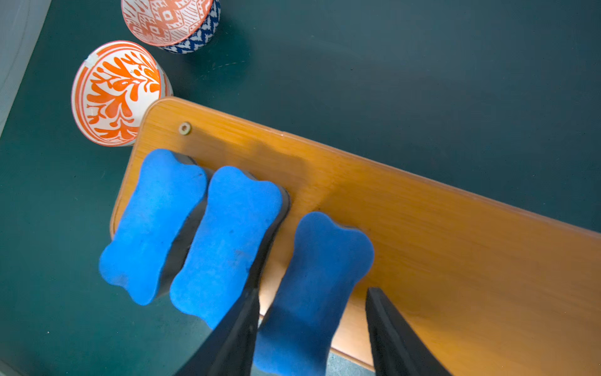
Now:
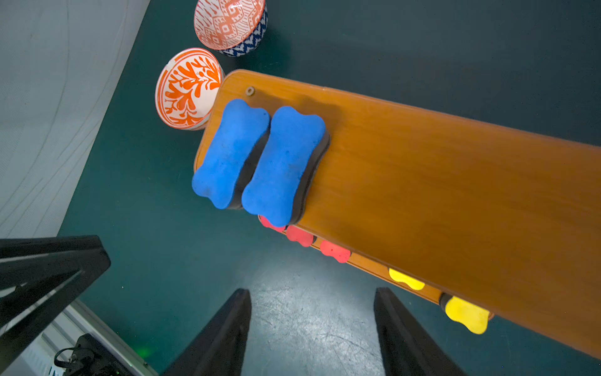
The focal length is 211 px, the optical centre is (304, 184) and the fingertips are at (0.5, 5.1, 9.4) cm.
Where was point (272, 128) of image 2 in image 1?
[210, 198]
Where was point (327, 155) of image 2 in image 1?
[286, 222]
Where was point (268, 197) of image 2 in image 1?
[206, 293]
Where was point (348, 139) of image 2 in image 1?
[313, 202]
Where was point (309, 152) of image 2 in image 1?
[261, 233]
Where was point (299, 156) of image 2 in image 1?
[248, 239]
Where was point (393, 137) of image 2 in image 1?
[368, 203]
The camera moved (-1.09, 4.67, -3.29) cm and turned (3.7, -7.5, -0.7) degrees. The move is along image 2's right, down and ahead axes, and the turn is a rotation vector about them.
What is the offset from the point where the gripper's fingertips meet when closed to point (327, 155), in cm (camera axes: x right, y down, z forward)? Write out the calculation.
Match in image 1: (286, 222)
Lens distortion: small
With the camera's turn undone = (286, 222) rotated by (-3.7, 7.5, 0.7) degrees = (313, 236)
Disparity in y = 236 - 155 = 81 px
Pixels from centre = 236 - 184 = 52 px
Depth = (focal length · move down - pixels from centre · move ahead) / disparity = (211 · 4.67 - 52 · (-3.29)) / 81 = (985.37 - (-171.08)) / 81 = 1156.45 / 81 = 14.3 cm
Right of the camera ≈ 1.5 cm
Down from the camera ≈ -1.8 cm
Offset = (right, down, depth) - fingertips = (1.5, -1.8, 14.3) - (0.5, 5.1, 9.4) = (1.0, -6.9, 4.9) cm
Between the fingers? no
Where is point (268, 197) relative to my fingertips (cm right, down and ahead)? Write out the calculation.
Match in image 1: (206, 293)
Lens distortion: small
With the camera's turn undone = (206, 293) rotated by (-3.7, 7.5, 0.7) degrees = (234, 304)
Disparity in y = 304 - 197 = 107 px
Pixels from centre = 304 - 184 = 120 px
Depth = (focal length · move down - pixels from centre · move ahead) / disparity = (211 · 4.67 - 120 · (-3.29)) / 107 = (985.37 - (-394.8)) / 107 = 1380.17 / 107 = 12.9 cm
Right of the camera = (x - centre x) · depth / focal length = (268 - 304) · 12.9 / 211 = -2.2 cm
Down from the camera = (y - centre y) · depth / focal length = (197 - 184) · 12.9 / 211 = 0.8 cm
Offset = (right, down, depth) - fingertips = (-2.2, 0.8, 12.9) - (0.5, 5.1, 9.4) = (-2.7, -4.3, 3.5) cm
Between the fingers? no
